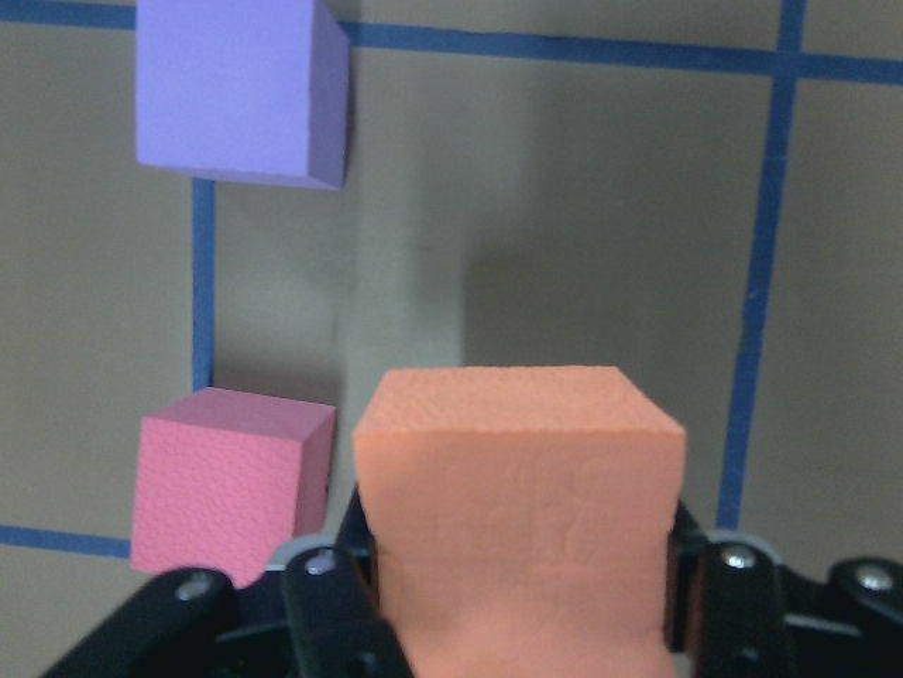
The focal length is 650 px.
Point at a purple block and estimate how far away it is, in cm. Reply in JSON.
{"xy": [243, 78], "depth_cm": 22.1}
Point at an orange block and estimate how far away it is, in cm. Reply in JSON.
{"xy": [522, 486], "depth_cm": 12.2}
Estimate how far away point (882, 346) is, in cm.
26.8
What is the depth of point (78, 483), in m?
0.300
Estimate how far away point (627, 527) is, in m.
0.123
